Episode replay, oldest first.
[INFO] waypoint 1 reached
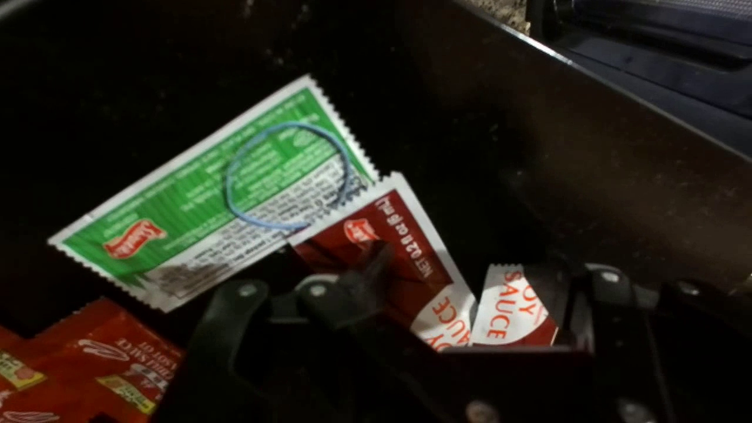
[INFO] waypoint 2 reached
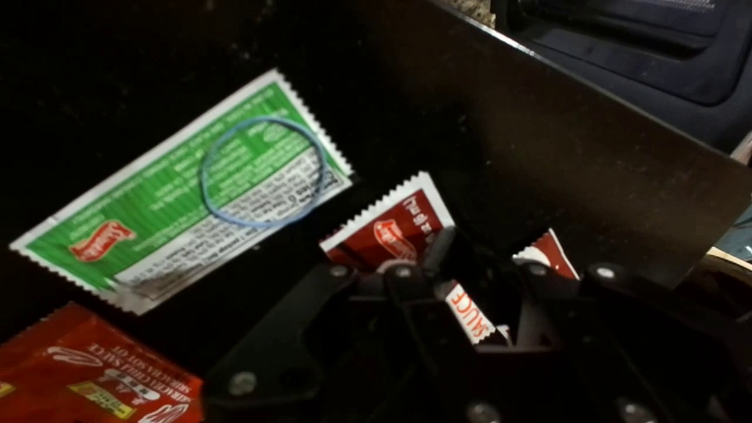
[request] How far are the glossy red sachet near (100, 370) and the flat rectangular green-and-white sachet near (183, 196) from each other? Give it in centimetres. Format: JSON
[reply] {"value_cm": 7.8}
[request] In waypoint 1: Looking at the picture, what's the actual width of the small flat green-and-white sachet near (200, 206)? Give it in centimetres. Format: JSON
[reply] {"value_cm": 4.4}
